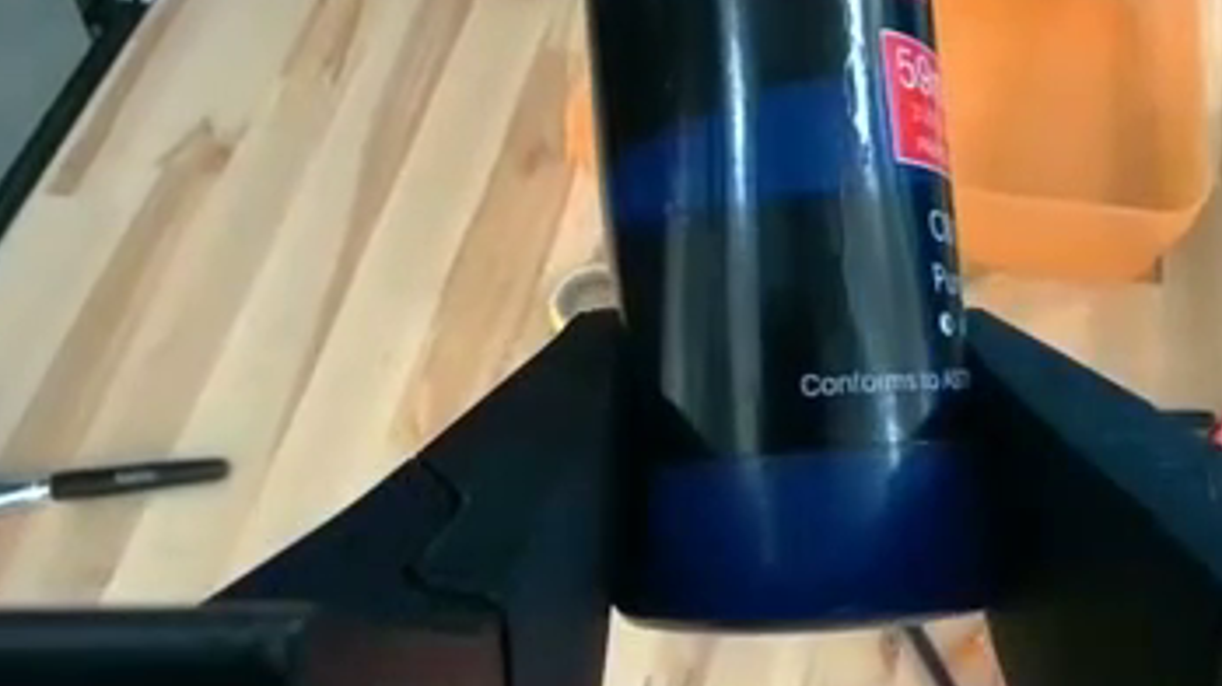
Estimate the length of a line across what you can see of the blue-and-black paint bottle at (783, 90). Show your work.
Real size: about 3.1 cm
Edges: (596, 100), (939, 83)
Size in pixels = sqrt((939 - 596)^2 + (100 - 83)^2) = 343 px
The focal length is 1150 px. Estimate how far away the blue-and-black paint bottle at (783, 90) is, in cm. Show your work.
Distance = focal length * real size / size in pixels = 1150 * 3.1 / 343 = 10.4 cm
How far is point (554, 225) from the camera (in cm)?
52.7
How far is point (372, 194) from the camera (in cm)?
54.8
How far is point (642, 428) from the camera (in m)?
0.094
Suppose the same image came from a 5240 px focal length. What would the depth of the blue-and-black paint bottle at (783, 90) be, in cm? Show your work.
Distance = focal length * real size / size in pixels = 5240 * 3.1 / 343 = 47.4 cm
